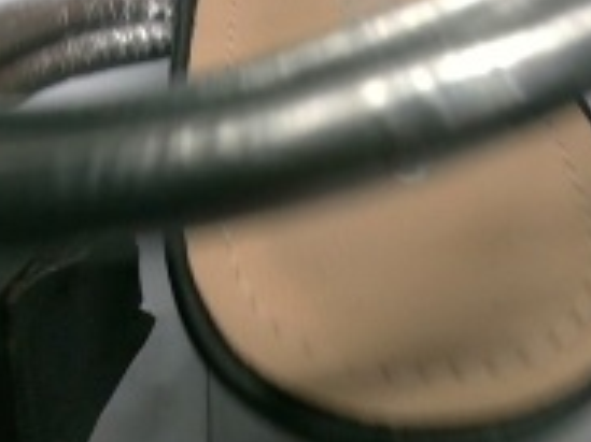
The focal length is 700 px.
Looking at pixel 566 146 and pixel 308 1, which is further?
pixel 308 1

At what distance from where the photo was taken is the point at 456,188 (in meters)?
0.080

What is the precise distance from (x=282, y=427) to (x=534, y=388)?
0.024m

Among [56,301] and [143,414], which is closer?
[56,301]

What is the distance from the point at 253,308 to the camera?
0.070 metres

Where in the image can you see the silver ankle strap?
[331, 108]

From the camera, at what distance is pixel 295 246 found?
7.5cm

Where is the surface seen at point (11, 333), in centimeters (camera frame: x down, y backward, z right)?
(1.1, -7.0, -2.7)

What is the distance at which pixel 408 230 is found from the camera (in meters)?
0.076

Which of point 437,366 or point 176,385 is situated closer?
point 437,366

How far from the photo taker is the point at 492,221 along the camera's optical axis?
0.077 meters

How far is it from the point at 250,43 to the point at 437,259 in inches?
1.99

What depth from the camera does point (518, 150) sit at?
0.273 feet

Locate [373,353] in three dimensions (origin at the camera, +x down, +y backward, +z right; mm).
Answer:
(13, -68, 8)

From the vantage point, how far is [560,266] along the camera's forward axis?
0.072m

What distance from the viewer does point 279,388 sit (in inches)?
2.61

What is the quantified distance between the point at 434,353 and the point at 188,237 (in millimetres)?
29

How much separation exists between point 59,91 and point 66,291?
79mm
